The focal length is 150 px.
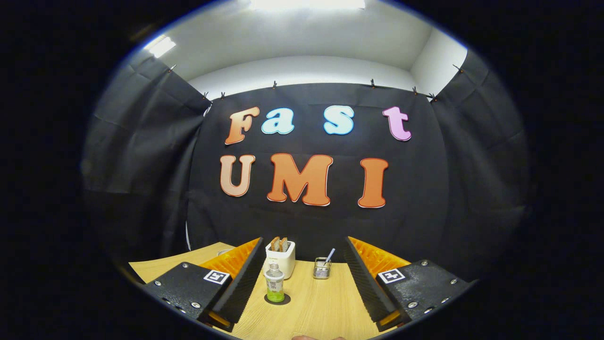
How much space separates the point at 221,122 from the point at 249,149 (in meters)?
0.48

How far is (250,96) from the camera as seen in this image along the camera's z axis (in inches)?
43.98

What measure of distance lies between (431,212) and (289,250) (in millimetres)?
798

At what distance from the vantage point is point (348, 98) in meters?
0.92

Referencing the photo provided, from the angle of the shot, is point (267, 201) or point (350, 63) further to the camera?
point (350, 63)

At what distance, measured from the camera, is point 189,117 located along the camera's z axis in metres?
0.97

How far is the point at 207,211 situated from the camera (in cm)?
91.2

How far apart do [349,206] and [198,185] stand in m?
1.05

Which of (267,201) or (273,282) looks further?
(267,201)

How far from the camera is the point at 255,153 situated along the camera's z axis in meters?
0.92

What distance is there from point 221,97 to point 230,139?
2.371 ft

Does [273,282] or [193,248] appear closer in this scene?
[273,282]

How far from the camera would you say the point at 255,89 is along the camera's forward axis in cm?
116.3

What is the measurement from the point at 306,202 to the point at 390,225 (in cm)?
46.6

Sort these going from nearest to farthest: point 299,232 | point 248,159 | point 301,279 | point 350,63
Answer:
1. point 301,279
2. point 299,232
3. point 248,159
4. point 350,63

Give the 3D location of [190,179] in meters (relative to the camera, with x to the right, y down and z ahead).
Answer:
(-0.919, 0.029, 0.988)

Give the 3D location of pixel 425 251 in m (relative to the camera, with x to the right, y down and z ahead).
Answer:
(0.703, 0.510, 0.593)

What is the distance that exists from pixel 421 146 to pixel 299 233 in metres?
0.93

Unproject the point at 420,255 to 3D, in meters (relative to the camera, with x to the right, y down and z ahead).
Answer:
(0.671, 0.532, 0.596)

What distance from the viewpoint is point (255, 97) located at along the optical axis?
43.14 inches

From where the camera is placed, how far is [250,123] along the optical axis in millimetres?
1005

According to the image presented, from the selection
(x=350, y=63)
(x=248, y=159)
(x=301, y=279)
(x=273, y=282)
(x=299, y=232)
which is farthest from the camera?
(x=350, y=63)

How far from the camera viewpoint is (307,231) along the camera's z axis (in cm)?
75.5
